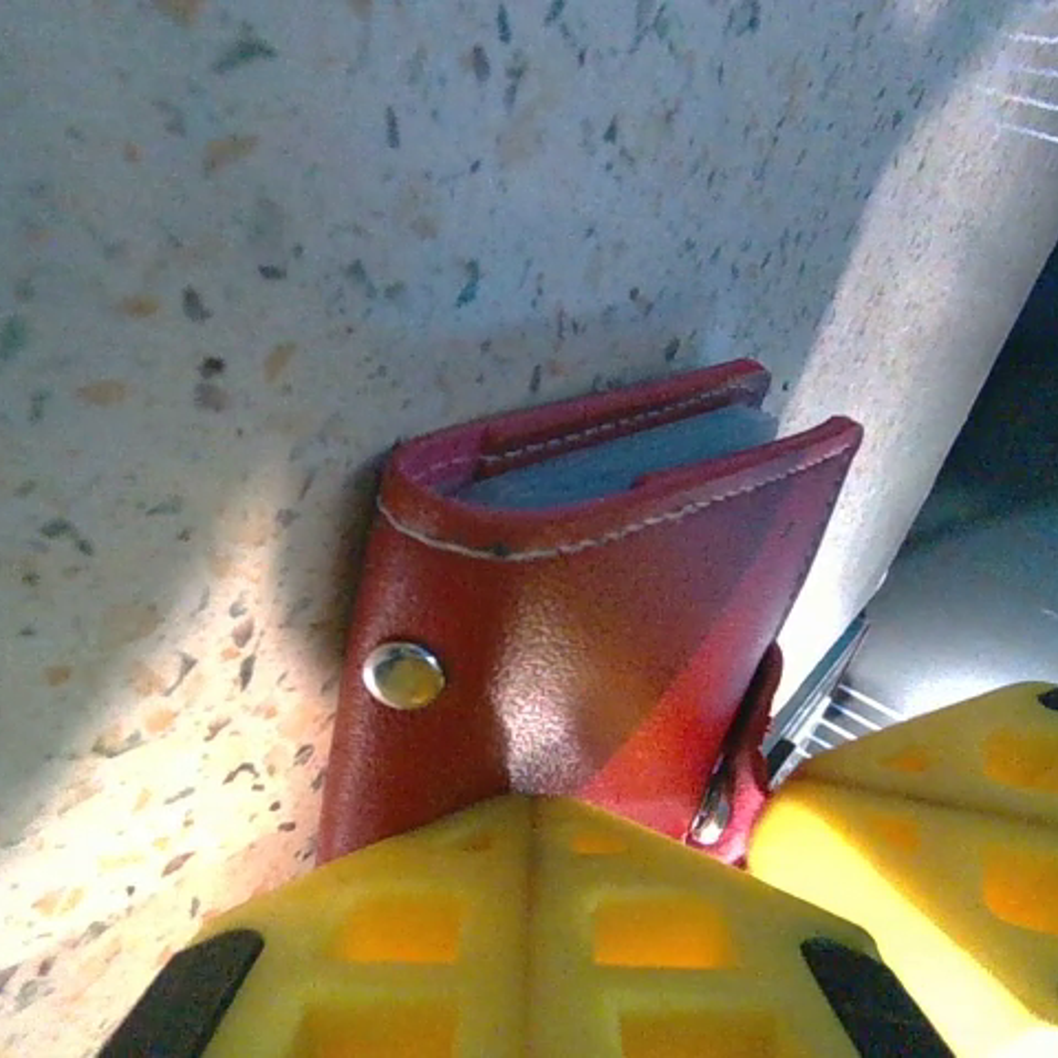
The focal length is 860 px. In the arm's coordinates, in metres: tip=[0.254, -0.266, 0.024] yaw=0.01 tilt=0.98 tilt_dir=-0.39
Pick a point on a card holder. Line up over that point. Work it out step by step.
Card holder: pixel (583, 607)
Where the gripper would land: (413, 762)
Error right in the picture ≈ 0.008 m
Error up in the picture ≈ 0.032 m
Picture right, in the arm's axes = (cos(yaw), sin(yaw)) = (cos(0.01), sin(0.01)) = (1.000, 0.010)
Picture up, in the arm's axes = (-sin(yaw), cos(yaw)) = (-0.010, 1.000)
Move = error right × picture right + error up × picture up = 0.008 × (1.000, 0.010) + 0.032 × (-0.010, 1.000) = (0.008, 0.032) m
Target = tip + move = (0.254, -0.266) + (0.008, 0.032) = (0.262, -0.234) m
Length of the move = √(0.008² + 0.032²) = 0.033 m
Already lined up (within 0.02 m)? 0.033 ≥ 0.02, so no
